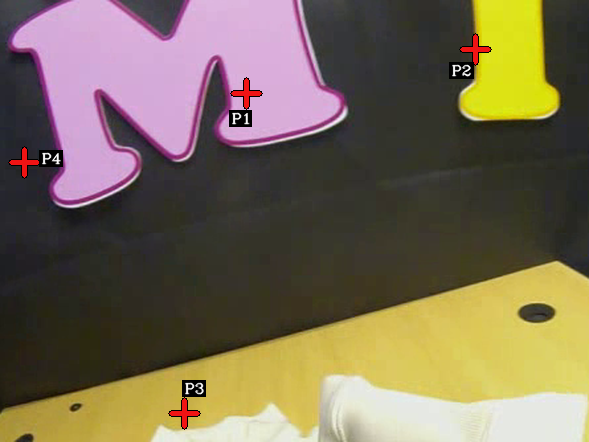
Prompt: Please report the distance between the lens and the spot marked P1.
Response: About 48.5 cm.

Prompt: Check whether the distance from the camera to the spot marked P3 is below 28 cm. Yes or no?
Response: No.

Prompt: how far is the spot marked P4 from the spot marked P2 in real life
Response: About 60.7 cm.

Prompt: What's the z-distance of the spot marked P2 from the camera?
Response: About 49.9 cm.

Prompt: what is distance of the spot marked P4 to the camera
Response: About 47.7 cm.

